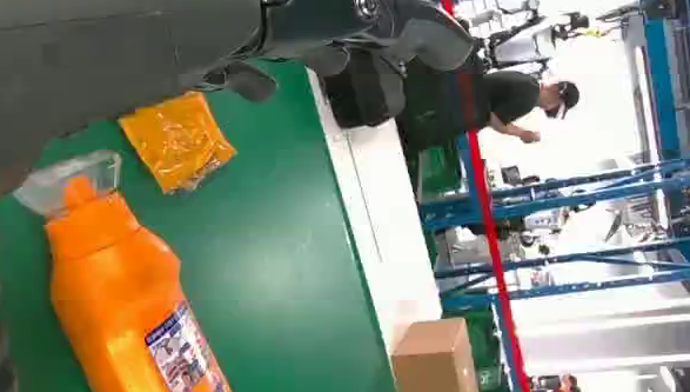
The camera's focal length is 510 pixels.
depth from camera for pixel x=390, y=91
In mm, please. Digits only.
956
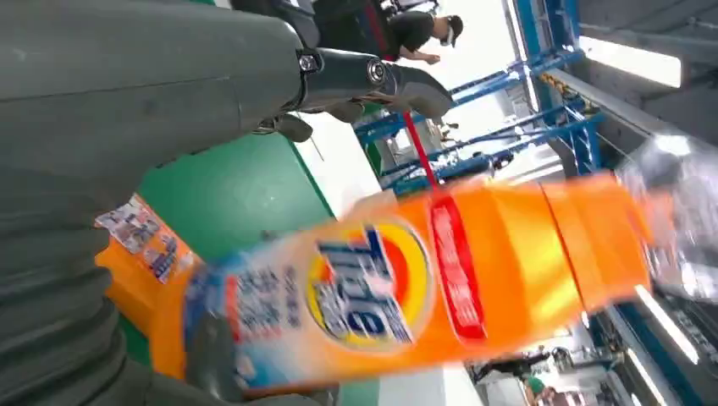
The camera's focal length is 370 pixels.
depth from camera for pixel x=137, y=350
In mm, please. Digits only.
334
